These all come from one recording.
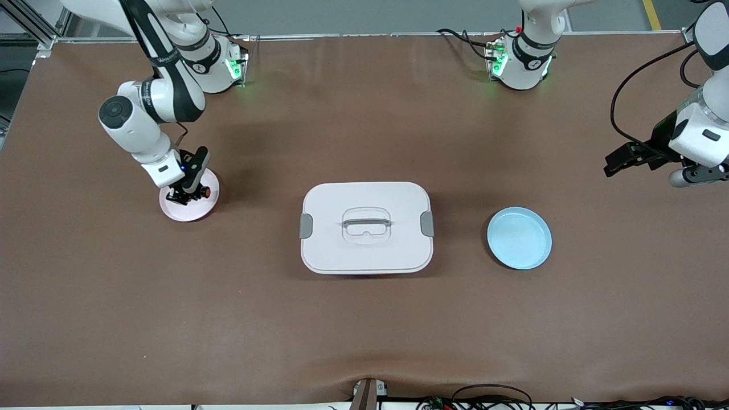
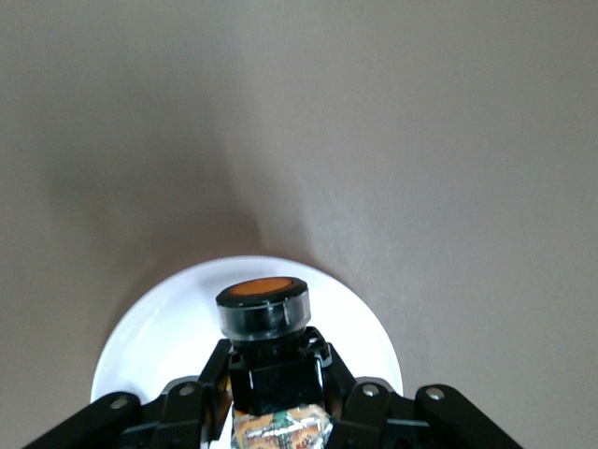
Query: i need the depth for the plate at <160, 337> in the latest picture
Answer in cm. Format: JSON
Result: {"estimate_cm": 22.0}
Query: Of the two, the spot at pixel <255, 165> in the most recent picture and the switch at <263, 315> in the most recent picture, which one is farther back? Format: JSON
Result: {"estimate": "spot at pixel <255, 165> in the most recent picture"}
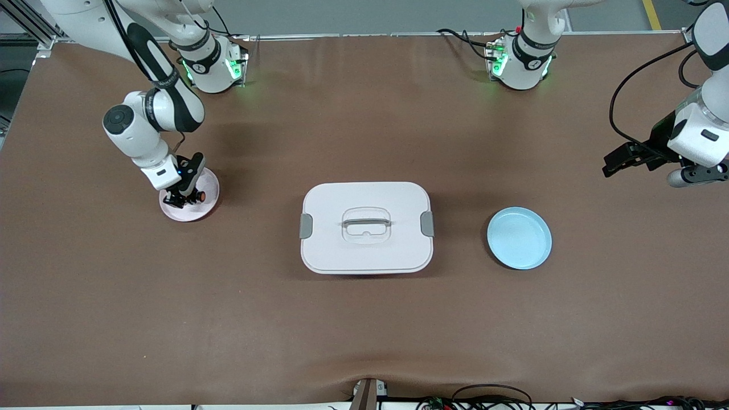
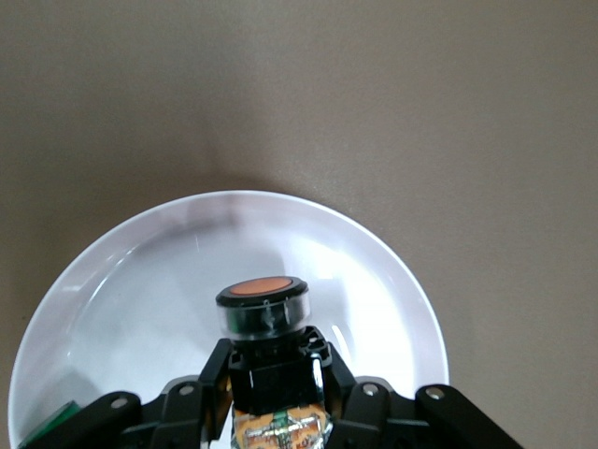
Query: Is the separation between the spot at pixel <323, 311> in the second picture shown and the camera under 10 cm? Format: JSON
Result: {"estimate": false}
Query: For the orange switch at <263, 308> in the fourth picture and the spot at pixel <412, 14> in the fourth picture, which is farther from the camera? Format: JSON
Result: {"estimate": "spot at pixel <412, 14> in the fourth picture"}
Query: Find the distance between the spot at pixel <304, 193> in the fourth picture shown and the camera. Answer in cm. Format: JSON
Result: {"estimate_cm": 16.9}
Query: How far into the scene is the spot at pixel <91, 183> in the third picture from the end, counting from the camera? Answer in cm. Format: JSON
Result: {"estimate_cm": 21.4}
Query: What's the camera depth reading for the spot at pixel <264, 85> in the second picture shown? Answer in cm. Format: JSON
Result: {"estimate_cm": 21.9}
